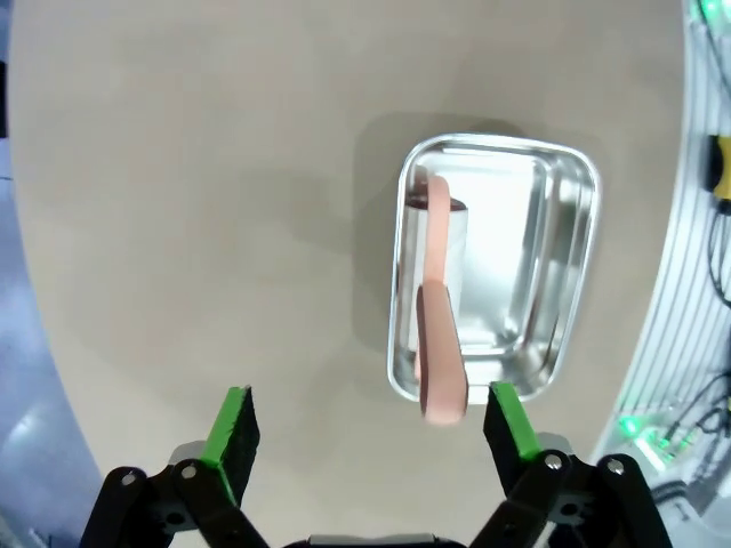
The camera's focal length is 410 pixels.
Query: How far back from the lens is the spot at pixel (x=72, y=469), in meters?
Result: 1.766
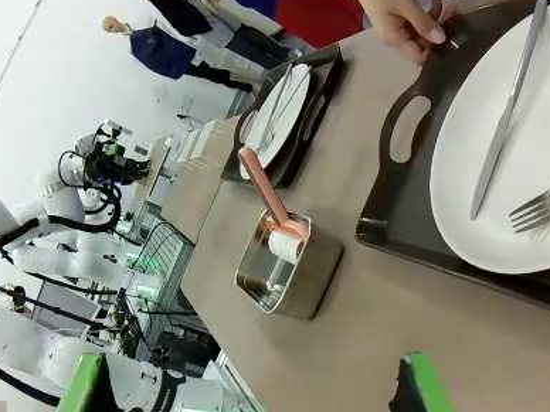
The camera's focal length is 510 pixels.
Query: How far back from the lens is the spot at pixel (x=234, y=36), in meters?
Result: 4.071
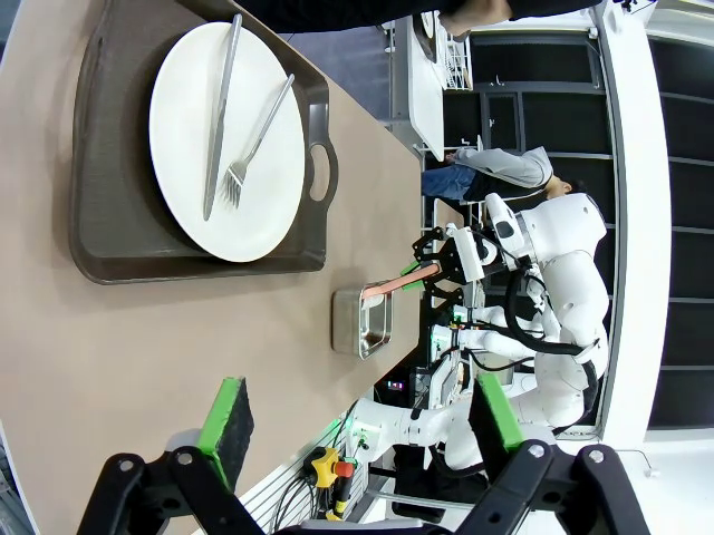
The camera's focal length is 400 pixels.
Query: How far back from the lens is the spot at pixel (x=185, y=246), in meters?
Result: 0.360
